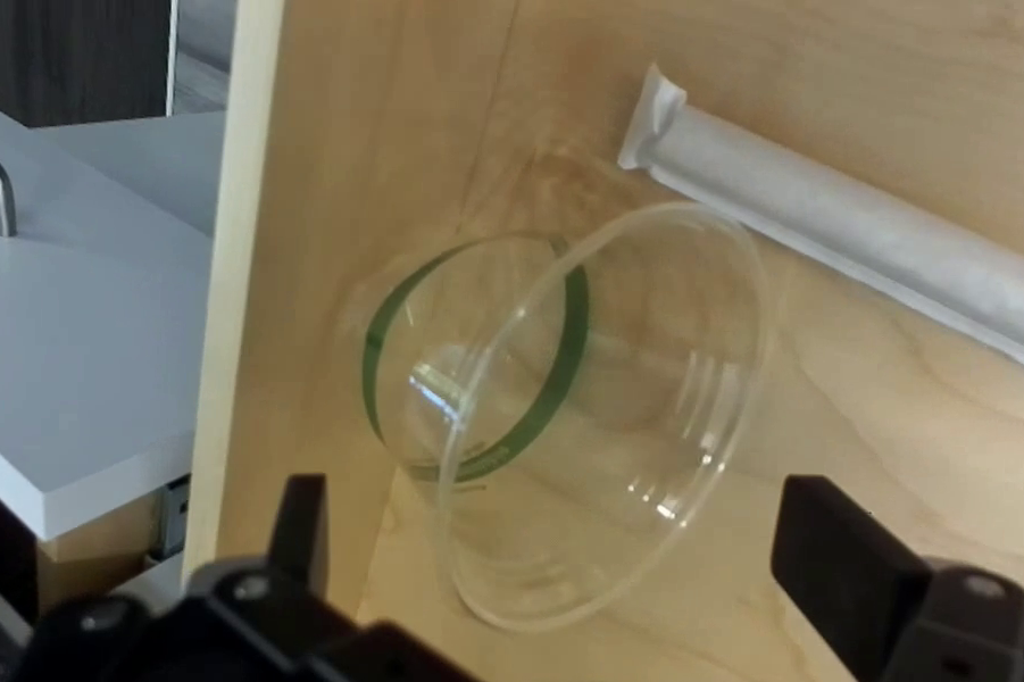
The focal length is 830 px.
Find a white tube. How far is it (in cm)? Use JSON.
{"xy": [864, 233], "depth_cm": 17.7}
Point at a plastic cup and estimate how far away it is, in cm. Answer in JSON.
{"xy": [587, 422], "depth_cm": 24.0}
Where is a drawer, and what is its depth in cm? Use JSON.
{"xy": [319, 138], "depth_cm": 17.2}
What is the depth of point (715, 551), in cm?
23.0
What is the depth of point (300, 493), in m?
0.145
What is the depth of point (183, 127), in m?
0.694
